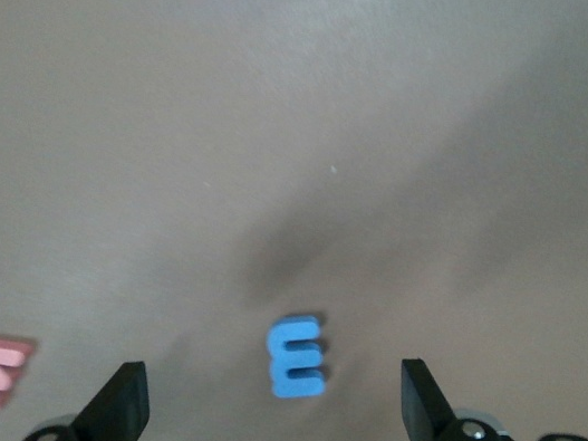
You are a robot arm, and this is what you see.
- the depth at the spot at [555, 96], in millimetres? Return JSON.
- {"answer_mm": 187}
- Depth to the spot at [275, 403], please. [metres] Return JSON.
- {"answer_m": 0.211}
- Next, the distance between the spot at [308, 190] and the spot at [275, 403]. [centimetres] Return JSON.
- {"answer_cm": 10.5}
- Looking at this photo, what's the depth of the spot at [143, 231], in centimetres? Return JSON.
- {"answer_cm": 19.9}
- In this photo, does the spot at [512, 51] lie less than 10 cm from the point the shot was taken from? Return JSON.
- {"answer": false}
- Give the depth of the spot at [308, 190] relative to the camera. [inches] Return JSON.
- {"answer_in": 7.7}
